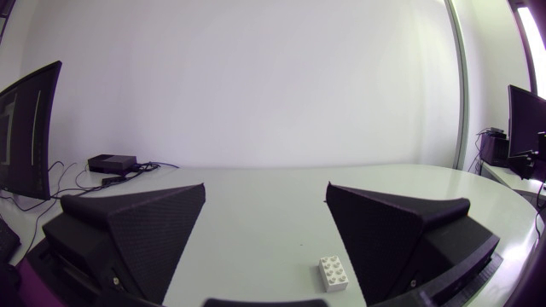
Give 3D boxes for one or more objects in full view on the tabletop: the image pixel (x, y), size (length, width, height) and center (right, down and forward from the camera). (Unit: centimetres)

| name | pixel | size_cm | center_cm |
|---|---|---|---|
| white lego brick | [333, 276] | [6.1, 3.4, 2.1] | [9.4, 19.1, 25.5] |

